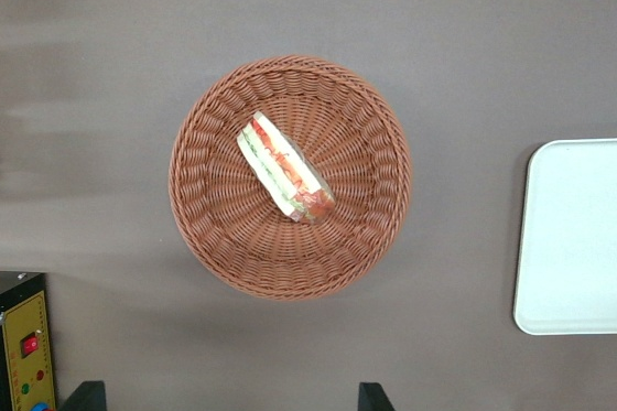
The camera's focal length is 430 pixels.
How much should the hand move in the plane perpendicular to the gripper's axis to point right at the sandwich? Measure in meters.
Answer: 0.034 m right, 0.093 m up
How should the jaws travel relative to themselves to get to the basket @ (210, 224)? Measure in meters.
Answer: 0.061 m left, 0.020 m up, 0.417 m forward
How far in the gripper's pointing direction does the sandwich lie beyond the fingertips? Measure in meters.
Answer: About 0.327 m
